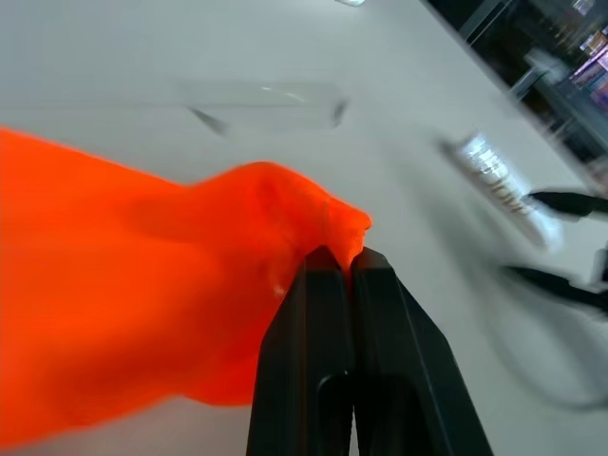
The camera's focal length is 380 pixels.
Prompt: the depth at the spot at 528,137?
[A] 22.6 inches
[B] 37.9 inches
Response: A

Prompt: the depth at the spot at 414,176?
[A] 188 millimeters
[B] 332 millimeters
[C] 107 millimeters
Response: B

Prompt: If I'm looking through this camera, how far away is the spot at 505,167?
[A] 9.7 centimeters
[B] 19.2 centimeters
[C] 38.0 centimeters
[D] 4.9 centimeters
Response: C

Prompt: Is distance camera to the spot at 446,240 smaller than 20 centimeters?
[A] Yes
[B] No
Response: B

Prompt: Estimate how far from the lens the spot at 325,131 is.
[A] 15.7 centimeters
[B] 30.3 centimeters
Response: B

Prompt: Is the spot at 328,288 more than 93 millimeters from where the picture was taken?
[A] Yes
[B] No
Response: B

